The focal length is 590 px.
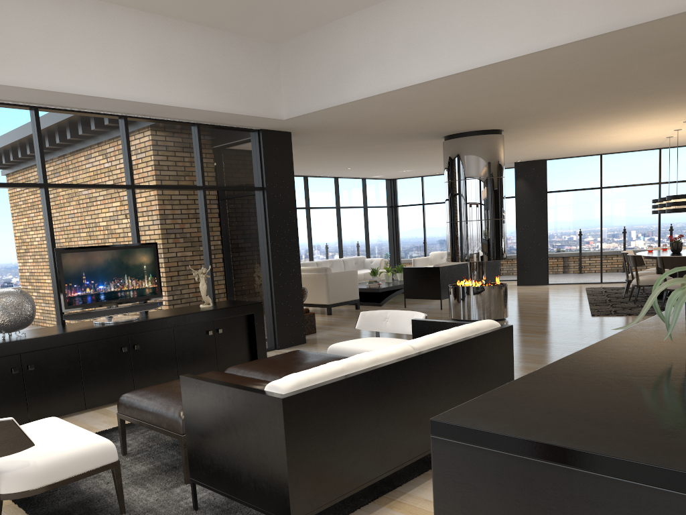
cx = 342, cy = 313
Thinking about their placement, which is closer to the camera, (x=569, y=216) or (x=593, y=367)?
(x=593, y=367)

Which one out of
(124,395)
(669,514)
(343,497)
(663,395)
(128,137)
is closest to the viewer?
(669,514)

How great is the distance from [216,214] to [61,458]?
437 centimetres

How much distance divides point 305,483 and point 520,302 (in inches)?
341

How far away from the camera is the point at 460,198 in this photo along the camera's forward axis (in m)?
8.59

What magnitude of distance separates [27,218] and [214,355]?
2.15 meters

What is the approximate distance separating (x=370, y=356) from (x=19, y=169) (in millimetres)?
4139

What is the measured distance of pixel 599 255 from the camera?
12753mm

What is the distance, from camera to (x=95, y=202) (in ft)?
19.2

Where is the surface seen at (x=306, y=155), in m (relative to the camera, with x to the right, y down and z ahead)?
(-0.60, -2.63, 9.79)

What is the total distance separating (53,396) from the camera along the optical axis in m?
4.98

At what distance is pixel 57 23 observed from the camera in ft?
16.1

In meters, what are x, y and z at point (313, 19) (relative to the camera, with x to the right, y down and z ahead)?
(-0.30, -3.00, 6.03)

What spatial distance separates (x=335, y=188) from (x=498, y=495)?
13.3 m

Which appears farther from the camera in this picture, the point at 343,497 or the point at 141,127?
the point at 141,127

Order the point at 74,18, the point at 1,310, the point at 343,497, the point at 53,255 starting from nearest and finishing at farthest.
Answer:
1. the point at 343,497
2. the point at 1,310
3. the point at 74,18
4. the point at 53,255

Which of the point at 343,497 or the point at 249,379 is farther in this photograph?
the point at 249,379

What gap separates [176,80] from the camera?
572 centimetres

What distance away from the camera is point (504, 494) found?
1.02 meters

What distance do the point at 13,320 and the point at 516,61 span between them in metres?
4.61

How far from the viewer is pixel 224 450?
2.86 m

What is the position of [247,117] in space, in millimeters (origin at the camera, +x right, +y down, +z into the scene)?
(-1039, -2144, 6436)

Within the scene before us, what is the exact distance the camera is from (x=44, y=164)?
5450 mm
